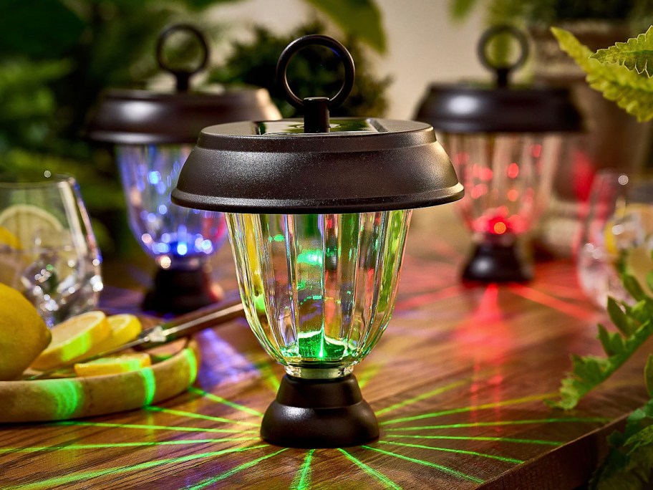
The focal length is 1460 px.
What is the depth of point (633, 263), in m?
1.033
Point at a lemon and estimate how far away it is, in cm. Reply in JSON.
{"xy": [74, 339], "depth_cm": 85.6}
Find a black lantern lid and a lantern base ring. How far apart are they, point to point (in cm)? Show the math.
Black lantern lid: pixel (318, 162), depth ≈ 71.9 cm
Lantern base ring: pixel (319, 415), depth ≈ 78.5 cm
Offset in the image plane ≈ 13.2 cm
Depth offset = 78.5 − 71.9 = 6.6 cm
Total distance = √(offset in the image plane² + depth offset²) = √(13.2² + 6.6²) = 14.8 cm
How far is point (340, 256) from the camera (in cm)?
76.0
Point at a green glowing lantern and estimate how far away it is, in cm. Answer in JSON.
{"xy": [318, 242], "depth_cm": 75.8}
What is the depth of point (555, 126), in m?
1.092
